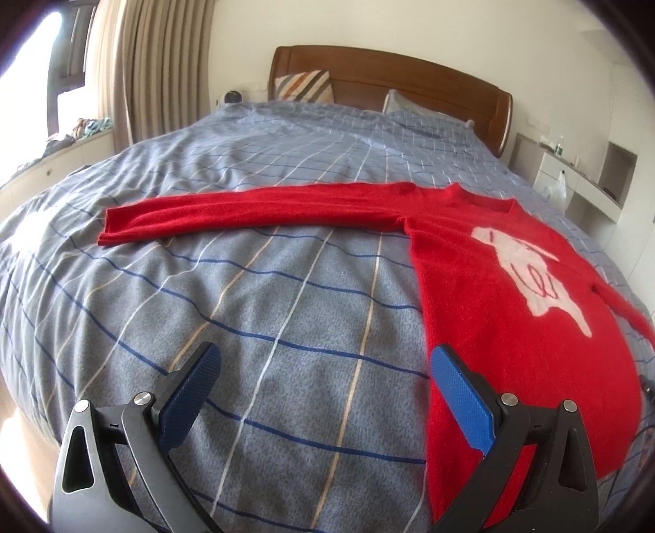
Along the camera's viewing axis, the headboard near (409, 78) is 127 centimeters out.
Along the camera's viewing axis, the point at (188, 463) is 8 centimeters out.
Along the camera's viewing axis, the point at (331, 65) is 134 centimeters out.
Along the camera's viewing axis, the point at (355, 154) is 52 centimeters out.
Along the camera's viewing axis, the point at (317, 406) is 11 centimeters out.
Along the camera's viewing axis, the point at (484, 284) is 19 centimeters out.
